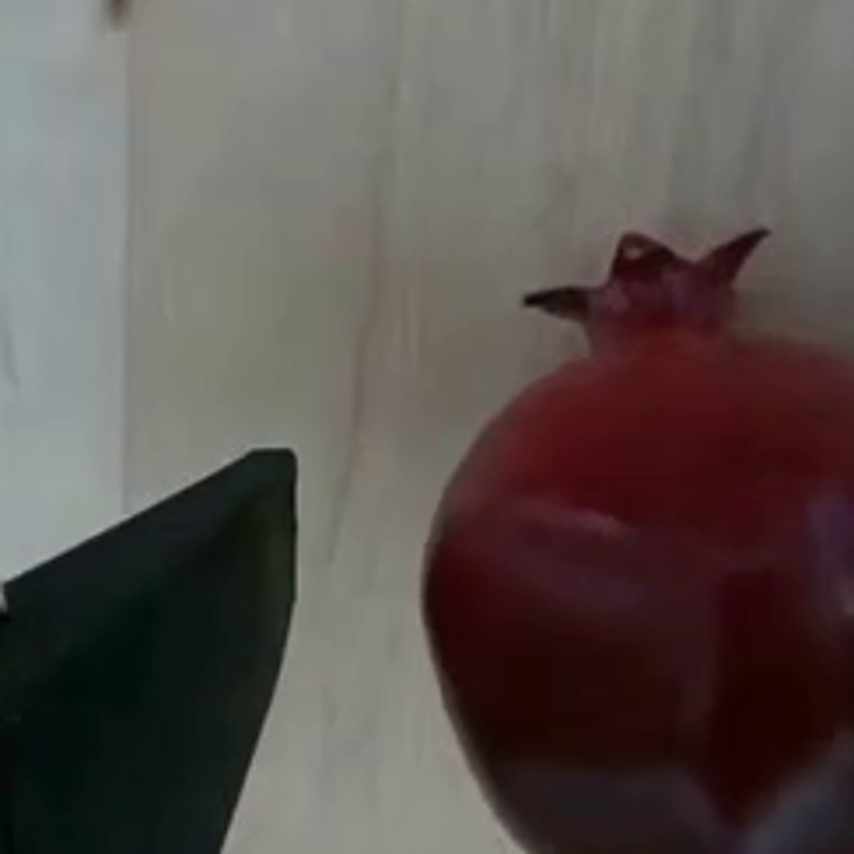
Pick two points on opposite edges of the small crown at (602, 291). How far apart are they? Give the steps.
Real size ~ 2.1 cm
Opposite edges: (526, 303), (741, 271)
Apparent size = sqrt((741 - 526)**2 + (303 - 271)**2) = 217 px
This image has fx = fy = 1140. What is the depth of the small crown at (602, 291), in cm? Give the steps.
Distance from the camera = focal length * real size / apparent size = 1140 * 2.1 / 217 = 11.0 cm
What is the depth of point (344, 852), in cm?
13.0
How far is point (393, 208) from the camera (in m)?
0.113
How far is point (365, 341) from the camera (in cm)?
11.7
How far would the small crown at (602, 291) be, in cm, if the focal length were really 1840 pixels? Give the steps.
Distance from the camera = focal length * real size / apparent size = 1840 * 2.1 / 217 = 17.8 cm
